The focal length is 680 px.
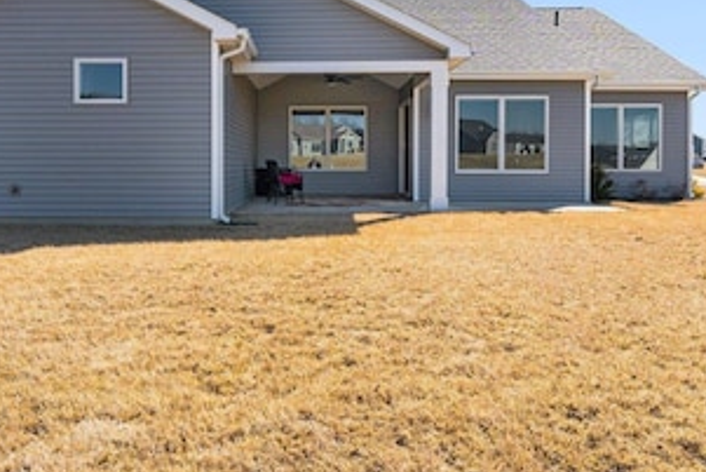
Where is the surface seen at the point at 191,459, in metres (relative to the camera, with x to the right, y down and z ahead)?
(-0.83, 1.11, 3.53)

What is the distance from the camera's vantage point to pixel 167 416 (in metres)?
3.94

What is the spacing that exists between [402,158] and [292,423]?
13748mm

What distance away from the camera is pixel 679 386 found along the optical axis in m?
4.48

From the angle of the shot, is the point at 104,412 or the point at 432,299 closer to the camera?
the point at 104,412

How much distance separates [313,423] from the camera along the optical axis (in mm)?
3916

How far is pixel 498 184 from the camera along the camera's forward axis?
1531cm

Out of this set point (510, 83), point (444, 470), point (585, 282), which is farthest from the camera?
point (510, 83)

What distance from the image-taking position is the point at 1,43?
34.7 feet

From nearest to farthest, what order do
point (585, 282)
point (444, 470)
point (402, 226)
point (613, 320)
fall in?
1. point (444, 470)
2. point (613, 320)
3. point (585, 282)
4. point (402, 226)

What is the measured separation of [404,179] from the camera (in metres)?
17.2

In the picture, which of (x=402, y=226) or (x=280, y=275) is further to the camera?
(x=402, y=226)

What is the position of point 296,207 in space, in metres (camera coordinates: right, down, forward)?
(-1.17, -0.62, 13.69)

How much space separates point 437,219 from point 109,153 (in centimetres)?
573

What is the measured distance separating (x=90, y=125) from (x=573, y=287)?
26.5 ft

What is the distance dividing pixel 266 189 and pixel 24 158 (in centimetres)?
593

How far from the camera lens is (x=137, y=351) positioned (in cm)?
487

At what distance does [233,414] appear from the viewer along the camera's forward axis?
13.1 feet

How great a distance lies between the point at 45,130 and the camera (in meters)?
10.9

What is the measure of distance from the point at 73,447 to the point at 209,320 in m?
2.03

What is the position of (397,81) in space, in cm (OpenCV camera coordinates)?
(104, -377, 1610)

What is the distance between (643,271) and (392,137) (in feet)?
33.9
